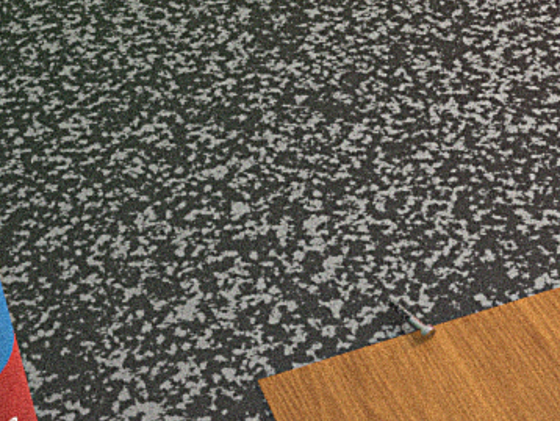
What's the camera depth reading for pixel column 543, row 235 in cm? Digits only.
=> 89.9
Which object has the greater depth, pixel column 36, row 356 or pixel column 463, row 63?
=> pixel column 463, row 63
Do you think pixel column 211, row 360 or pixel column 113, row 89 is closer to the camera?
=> pixel column 211, row 360
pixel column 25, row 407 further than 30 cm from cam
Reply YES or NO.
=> YES
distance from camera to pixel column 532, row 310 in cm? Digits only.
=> 83.6
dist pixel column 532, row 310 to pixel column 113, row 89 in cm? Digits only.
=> 45.7
